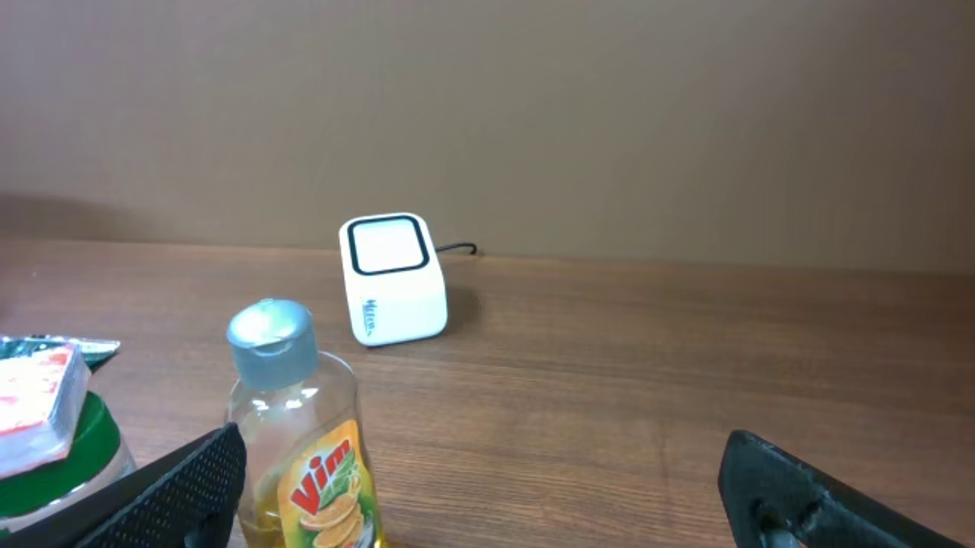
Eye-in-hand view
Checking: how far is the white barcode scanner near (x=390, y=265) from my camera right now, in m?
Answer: Approx. 0.465 m
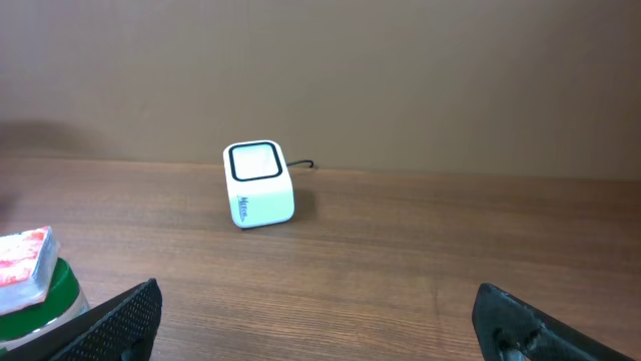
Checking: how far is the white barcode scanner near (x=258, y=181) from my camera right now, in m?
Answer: Approx. 0.454 m
